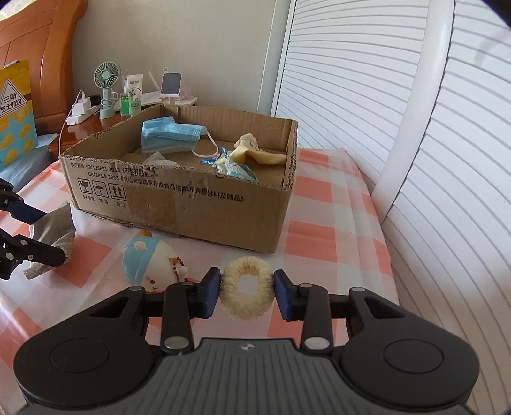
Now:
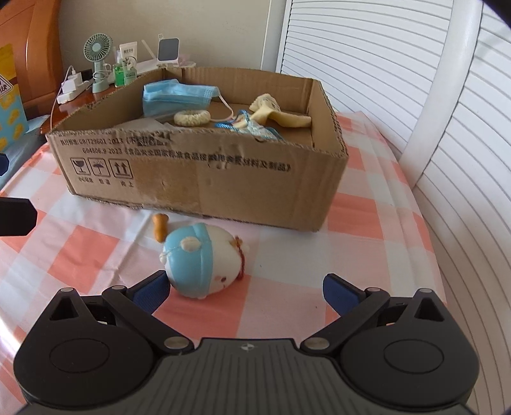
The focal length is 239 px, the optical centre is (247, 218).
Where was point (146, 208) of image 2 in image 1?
[135, 226]
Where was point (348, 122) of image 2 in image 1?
[326, 159]
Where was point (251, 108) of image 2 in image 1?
[235, 145]
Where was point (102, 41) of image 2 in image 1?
[111, 69]
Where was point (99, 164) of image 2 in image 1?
[100, 186]
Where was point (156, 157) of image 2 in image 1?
[144, 185]
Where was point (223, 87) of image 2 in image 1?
[213, 126]
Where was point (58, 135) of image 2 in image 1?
[69, 159]
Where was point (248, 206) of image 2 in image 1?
[214, 228]
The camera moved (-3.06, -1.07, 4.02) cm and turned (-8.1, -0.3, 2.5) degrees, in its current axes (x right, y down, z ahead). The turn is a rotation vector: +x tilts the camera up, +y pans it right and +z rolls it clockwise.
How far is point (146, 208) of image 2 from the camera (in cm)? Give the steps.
Match in image 1: (135, 226)
Lens distortion: too large to triangulate
Depth by eye ≈ 19.9 cm
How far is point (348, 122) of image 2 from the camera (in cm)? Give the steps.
Match in image 1: (326, 159)
Lens distortion: too large to triangulate
Depth by eye ≈ 36.1 cm
